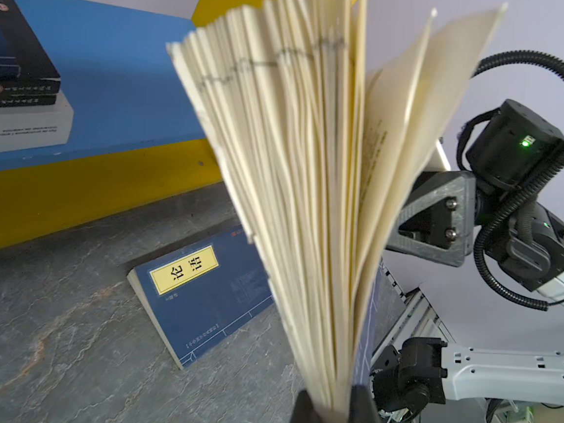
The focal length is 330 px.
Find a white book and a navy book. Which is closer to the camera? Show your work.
White book: pixel (27, 128), depth ≈ 26.6 cm
Navy book: pixel (200, 289), depth ≈ 46.0 cm
Compare the depths: 26.6 < 46.0
Closer: white book
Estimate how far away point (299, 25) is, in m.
0.066
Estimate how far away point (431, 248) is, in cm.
23.3
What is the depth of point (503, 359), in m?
0.468
